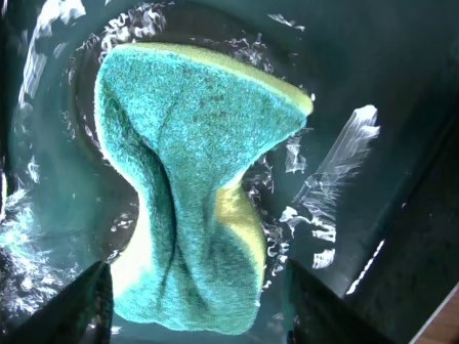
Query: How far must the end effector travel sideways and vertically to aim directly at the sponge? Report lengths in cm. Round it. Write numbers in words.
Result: zero centimetres to the right and four centimetres up
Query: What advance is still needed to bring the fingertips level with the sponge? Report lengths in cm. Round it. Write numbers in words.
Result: two centimetres
